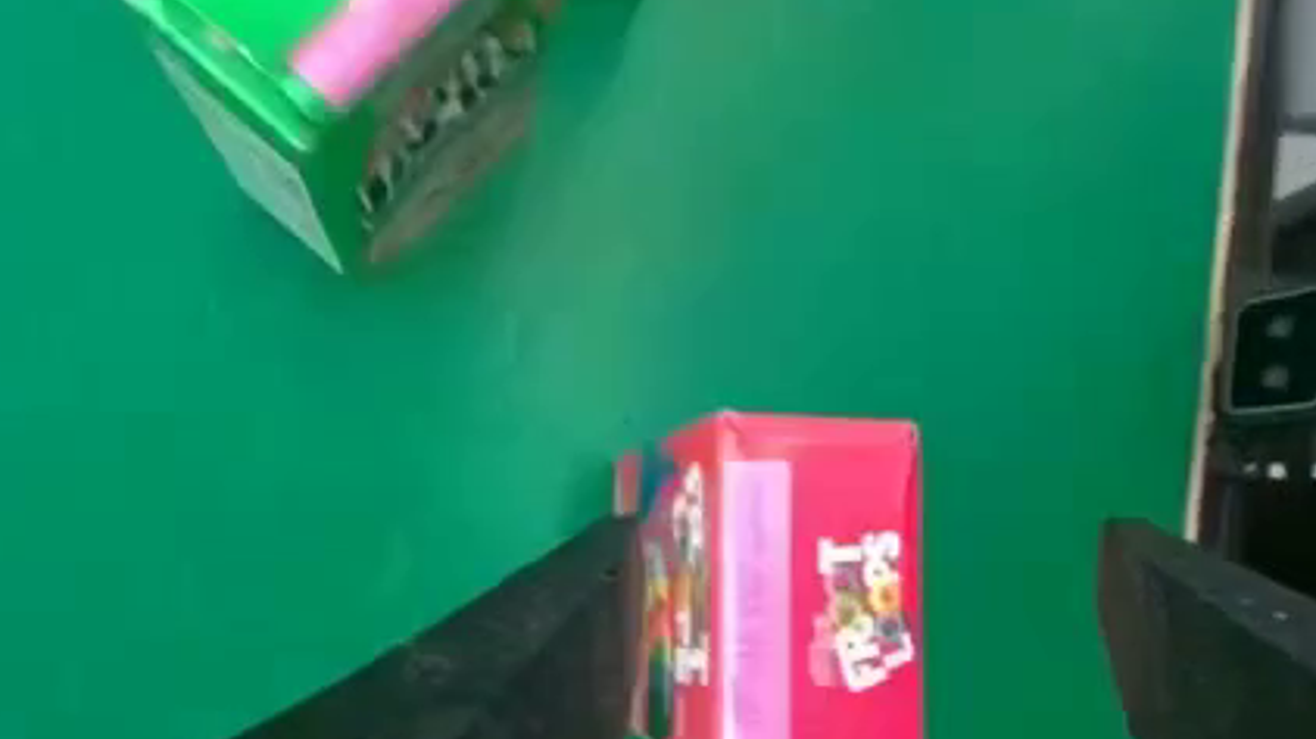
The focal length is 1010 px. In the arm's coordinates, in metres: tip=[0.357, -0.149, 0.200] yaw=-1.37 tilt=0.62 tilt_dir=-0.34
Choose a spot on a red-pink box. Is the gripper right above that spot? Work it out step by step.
Red-pink box: at (768, 497)
Where the gripper would land: (586, 560)
Error right in the image ~ 0.014 m
Error up in the image ~ 0.012 m
Image right, in the arm's axes = (cos(yaw), sin(yaw)) = (cos(-1.37), sin(-1.37)) = (0.199, -0.980)
Image up, in the arm's axes = (-sin(yaw), cos(yaw)) = (0.980, 0.199)
Move = error right * image right + error up * image up = 0.014 * (0.199, -0.980) + 0.012 * (0.980, 0.199) = (0.015, -0.011) m
New position = tip + move = (0.357, -0.149) + (0.015, -0.011) = (0.372, -0.160) m
Distance to move = sqrt(0.015**2 + (-0.011)**2) = 0.019 m
Lined up (within 0.02 m)? 0.019 < 0.02, so yes
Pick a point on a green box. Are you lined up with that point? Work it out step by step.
Green box: at (347, 4)
Where the gripper would land: (586, 560)
Error right in the image ~ -0.063 m
Error up in the image ~ 0.095 m
Image right, in the arm's axes = (cos(yaw), sin(yaw)) = (cos(-1.37), sin(-1.37)) = (0.199, -0.980)
Image up, in the arm's axes = (-sin(yaw), cos(yaw)) = (0.980, 0.199)
Move = error right * image right + error up * image up = -0.063 * (0.199, -0.980) + 0.095 * (0.980, 0.199) = (0.081, 0.081) m
New position = tip + move = (0.357, -0.149) + (0.081, 0.081) = (0.438, -0.068) m
Distance to move = sqrt(0.081**2 + 0.081**2) = 0.115 m
Lined up (within 0.02 m)? 0.115 >= 0.02, so no
